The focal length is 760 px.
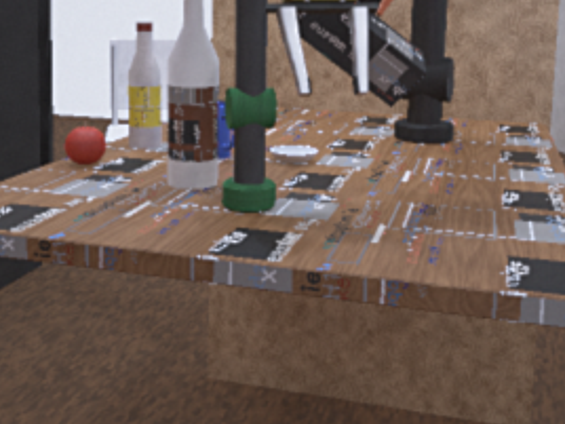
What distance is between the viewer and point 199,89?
108.7cm

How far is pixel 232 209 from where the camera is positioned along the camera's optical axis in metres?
1.01

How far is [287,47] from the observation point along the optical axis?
26.08 inches

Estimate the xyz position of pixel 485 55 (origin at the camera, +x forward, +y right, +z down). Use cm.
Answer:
(178.0, 48.4, -36.9)

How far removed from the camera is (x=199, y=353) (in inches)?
92.28

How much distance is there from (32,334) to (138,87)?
52.27 inches

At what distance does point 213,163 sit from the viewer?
1136 mm

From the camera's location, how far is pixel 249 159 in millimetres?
1004

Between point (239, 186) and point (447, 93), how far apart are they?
65.1 cm

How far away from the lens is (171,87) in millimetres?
1096

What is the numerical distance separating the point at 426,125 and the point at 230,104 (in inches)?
25.23

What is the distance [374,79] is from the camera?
1.03m

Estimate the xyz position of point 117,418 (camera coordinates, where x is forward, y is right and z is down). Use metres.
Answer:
(1.997, -0.412, 0.506)

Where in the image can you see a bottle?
(144, 93)

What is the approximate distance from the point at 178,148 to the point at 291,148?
0.975ft
